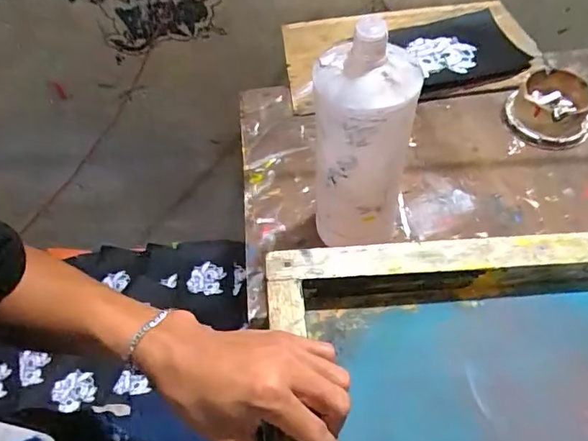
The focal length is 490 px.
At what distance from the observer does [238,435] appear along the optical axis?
0.309m

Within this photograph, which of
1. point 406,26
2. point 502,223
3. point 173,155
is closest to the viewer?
point 502,223

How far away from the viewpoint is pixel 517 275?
0.435m

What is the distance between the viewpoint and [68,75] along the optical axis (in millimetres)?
895

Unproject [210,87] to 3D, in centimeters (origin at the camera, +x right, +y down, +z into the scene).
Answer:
(-15.8, -25.3, 93.1)

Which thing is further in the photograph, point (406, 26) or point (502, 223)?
point (406, 26)

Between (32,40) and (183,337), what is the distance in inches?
29.46

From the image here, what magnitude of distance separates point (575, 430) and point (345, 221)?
0.248 m

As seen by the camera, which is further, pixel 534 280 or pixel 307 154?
pixel 307 154

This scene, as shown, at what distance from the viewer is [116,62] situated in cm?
86.0

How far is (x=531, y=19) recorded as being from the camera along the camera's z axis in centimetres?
82.5

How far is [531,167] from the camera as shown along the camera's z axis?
1.865 feet

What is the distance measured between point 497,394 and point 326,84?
276 millimetres

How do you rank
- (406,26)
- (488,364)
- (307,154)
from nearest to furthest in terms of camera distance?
(488,364), (307,154), (406,26)

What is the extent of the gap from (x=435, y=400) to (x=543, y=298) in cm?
14.6

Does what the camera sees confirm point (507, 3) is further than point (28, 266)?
Yes

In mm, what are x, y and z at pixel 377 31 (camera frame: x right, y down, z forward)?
(58, -131, 338)

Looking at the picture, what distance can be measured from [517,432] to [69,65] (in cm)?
87.9

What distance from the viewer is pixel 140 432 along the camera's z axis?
482 millimetres

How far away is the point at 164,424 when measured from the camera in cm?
48.9

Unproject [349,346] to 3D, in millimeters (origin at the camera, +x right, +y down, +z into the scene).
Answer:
(46, 105, 407)

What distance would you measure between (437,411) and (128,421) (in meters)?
0.299

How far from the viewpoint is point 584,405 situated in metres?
0.384
